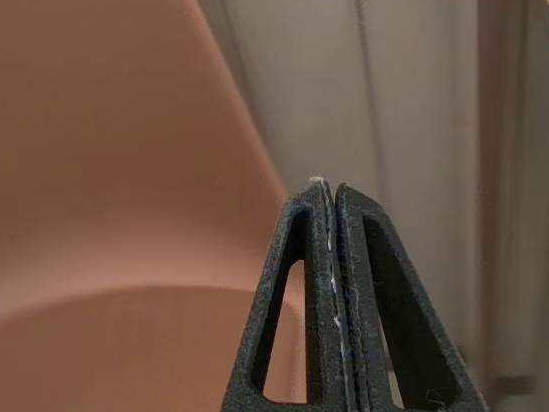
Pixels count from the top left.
The scene depth at point (304, 22) is 19.1 in.
The scene depth at point (383, 99) is 20.9 in.
The scene depth at point (313, 64) is 20.2 in.
The scene depth at point (323, 108) is 21.7 in.
